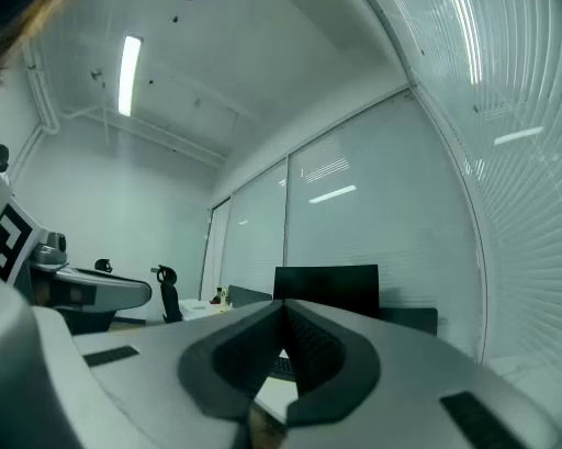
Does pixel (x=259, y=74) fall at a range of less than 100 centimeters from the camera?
Nope.
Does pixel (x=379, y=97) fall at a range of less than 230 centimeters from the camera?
Yep.
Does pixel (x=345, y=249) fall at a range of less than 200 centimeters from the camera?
Yep.
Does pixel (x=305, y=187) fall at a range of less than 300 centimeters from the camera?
Yep.
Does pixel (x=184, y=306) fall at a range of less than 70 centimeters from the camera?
Nope.
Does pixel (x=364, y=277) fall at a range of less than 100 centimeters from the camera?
Yep.
